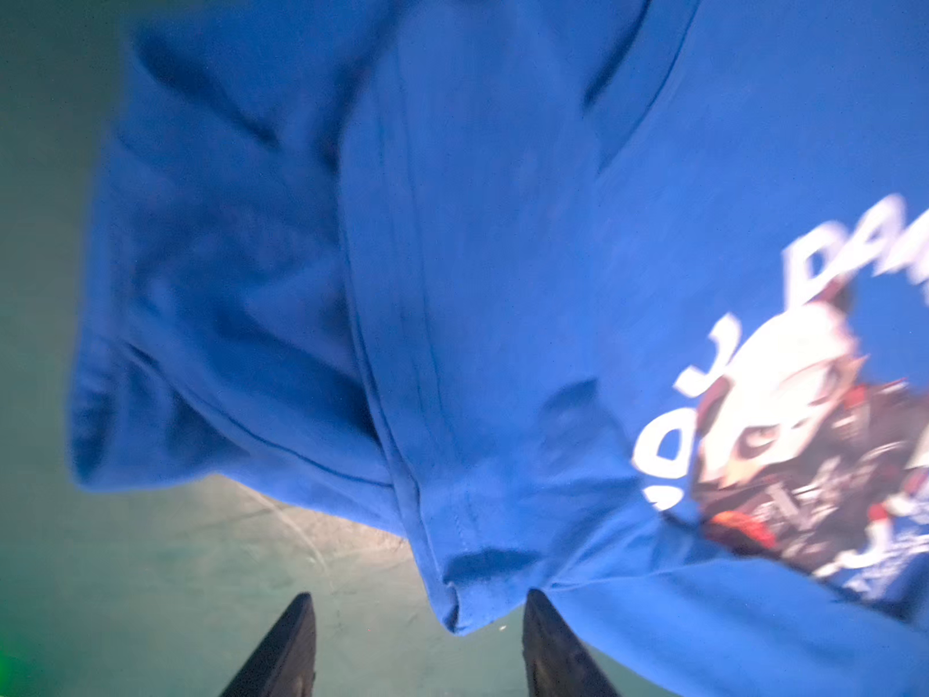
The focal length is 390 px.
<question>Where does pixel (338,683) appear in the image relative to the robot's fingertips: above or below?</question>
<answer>below</answer>
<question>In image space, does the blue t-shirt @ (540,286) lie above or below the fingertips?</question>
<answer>above</answer>
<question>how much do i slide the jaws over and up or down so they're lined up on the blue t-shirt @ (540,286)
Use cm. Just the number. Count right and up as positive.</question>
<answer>4.0, 5.0</answer>
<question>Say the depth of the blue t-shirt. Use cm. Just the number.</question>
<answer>12.7</answer>
